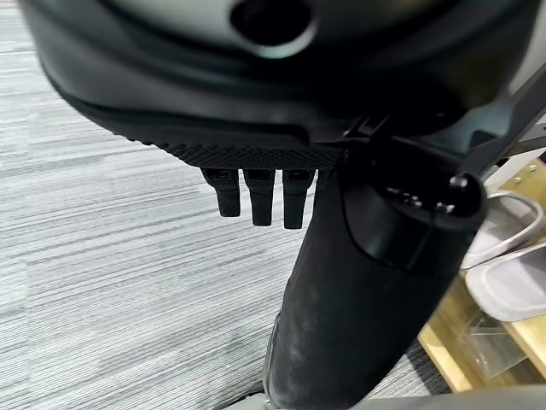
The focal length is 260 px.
Estimate the distance from the camera to the spot at pixel <289, 257>. -> 66.2 centimeters
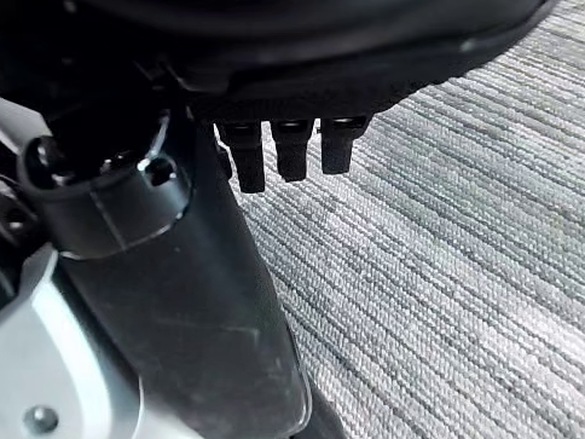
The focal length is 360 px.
Estimate the distance from the camera to the spot at pixel <28, 417>. -> 6.1 centimeters
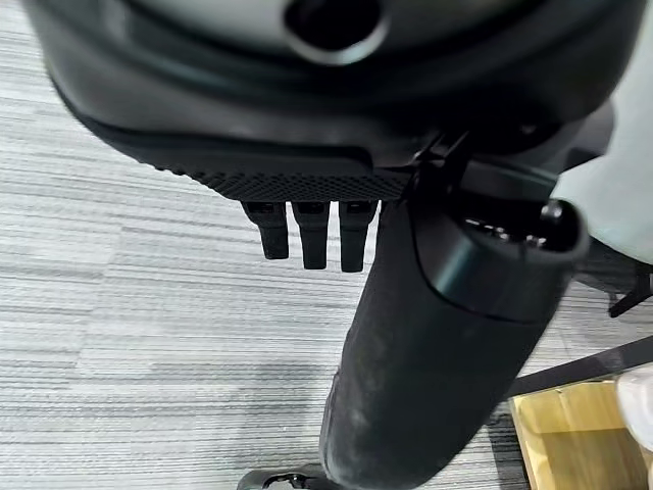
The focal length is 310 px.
Estimate the distance from the camera to the spot at pixel <319, 186>. -> 8.0 centimeters
